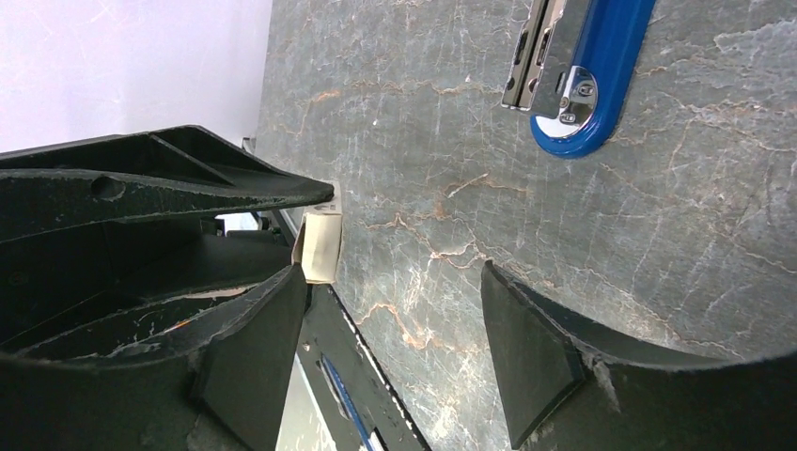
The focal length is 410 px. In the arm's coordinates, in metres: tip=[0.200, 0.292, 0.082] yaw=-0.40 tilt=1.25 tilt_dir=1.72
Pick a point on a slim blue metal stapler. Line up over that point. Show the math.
Slim blue metal stapler: at (582, 35)
Spot straight below the gripper: (528, 267)
Error right in the picture: about 0.045 m
Error up in the picture: about 0.085 m
Picture right, in the arm's axes = (cos(yaw), sin(yaw)) = (cos(-0.40), sin(-0.40)) = (0.921, -0.389)
Picture up, in the arm's axes = (-sin(yaw), cos(yaw)) = (0.389, 0.921)
Move = error right * picture right + error up * picture up = 0.045 * (0.921, -0.389) + 0.085 * (0.389, 0.921) = (0.075, 0.061) m
Target = tip + move = (0.200, 0.292) + (0.075, 0.061) = (0.275, 0.353) m
Length of the move = sqrt(0.075^2 + 0.061^2) = 0.097 m
Lined up already (within 0.02 m)? 0.097 >= 0.02, so no
